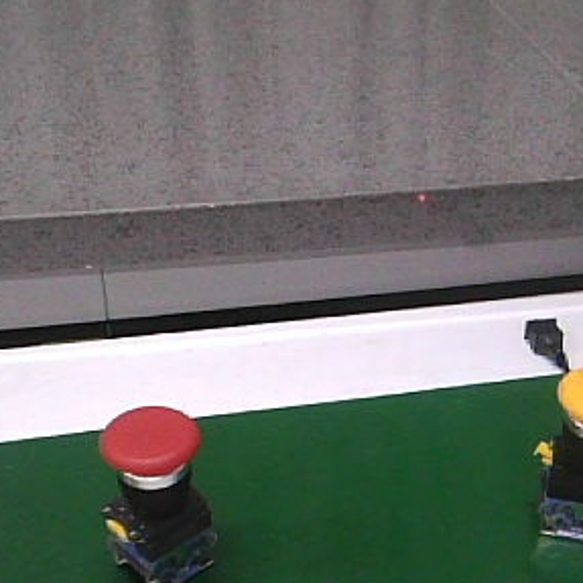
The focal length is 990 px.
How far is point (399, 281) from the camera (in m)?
0.698
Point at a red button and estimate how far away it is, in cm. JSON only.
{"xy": [151, 439], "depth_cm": 38.7}
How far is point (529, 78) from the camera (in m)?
0.779
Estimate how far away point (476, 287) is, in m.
0.715
